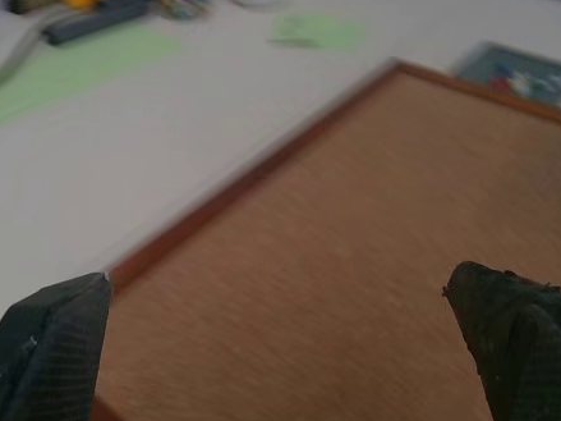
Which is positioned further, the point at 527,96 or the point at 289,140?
the point at 527,96

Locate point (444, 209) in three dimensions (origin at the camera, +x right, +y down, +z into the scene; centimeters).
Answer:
(10.1, 0.0, 32.2)

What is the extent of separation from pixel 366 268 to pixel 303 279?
0.04 meters

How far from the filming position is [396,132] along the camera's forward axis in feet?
1.31

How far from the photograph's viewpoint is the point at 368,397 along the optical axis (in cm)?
21.6

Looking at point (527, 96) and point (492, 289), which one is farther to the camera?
point (527, 96)

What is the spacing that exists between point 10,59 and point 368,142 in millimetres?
369

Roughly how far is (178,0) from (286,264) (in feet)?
1.45

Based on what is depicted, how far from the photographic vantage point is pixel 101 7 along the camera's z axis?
585 millimetres

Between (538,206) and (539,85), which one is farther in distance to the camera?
(539,85)

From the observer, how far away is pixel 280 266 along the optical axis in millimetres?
276

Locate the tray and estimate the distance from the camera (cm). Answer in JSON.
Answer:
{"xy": [523, 71], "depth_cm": 50.1}

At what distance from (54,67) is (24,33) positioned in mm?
106

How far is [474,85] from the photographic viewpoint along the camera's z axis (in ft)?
1.54

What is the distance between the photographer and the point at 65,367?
0.233 feet

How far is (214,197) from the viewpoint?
0.32 meters

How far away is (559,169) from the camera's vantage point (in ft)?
1.20

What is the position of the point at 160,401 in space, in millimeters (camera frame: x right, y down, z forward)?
(-52, 83, 209)
